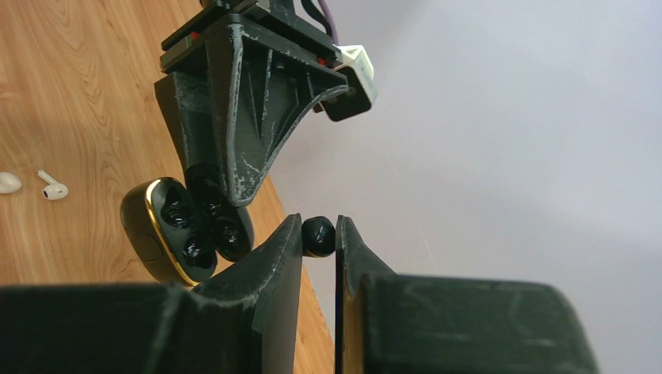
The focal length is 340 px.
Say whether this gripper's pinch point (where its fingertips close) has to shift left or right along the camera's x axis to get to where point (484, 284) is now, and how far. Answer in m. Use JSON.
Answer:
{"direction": "right", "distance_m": 0.021}

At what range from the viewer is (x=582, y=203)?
47.5cm

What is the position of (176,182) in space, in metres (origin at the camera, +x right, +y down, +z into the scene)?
(-0.071, -0.001, 0.157)

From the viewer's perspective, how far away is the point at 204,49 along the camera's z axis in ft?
0.54

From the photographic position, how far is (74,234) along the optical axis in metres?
0.32

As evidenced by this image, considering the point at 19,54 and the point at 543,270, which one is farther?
the point at 543,270

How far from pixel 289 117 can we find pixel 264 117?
0.080 ft

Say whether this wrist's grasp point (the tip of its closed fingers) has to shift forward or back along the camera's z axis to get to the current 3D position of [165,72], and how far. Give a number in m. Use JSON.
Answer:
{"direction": "forward", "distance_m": 0.032}

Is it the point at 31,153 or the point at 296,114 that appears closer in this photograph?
the point at 296,114

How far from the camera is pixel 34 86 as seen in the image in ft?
1.12

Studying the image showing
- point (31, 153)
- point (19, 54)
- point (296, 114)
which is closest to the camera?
point (296, 114)

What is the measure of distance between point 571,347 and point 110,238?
1.327ft

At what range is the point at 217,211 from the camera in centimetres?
16.6

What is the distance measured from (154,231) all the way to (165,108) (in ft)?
0.24

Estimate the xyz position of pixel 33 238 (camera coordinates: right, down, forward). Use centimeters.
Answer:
(-25.5, 4.7, 28.8)

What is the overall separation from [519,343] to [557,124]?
1.859 feet

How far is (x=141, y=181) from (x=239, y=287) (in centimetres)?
39.5

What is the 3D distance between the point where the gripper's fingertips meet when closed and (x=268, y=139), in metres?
0.06

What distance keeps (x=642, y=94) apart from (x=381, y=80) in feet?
1.19

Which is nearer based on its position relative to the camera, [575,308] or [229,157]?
[229,157]

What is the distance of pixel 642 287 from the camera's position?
1.478ft

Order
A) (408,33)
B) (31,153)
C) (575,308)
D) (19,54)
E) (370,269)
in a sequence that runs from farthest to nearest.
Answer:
(408,33), (575,308), (19,54), (31,153), (370,269)

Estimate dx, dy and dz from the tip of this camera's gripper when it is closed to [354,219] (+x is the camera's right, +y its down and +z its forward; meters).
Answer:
(0.055, 0.044, 0.460)

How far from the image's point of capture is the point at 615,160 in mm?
460

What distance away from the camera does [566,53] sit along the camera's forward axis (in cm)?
47.9

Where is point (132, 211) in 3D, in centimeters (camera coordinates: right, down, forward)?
(-8.8, 1.2, 15.0)

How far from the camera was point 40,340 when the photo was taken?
0.100 ft
